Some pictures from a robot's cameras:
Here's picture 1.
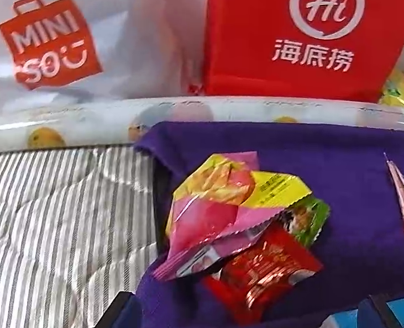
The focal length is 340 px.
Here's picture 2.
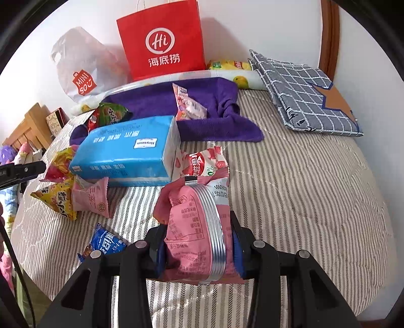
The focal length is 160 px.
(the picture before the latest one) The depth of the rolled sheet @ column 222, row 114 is 336 mm.
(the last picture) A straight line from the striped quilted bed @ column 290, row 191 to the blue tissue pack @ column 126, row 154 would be 208 mm long.
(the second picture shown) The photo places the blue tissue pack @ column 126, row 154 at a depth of 162 mm.
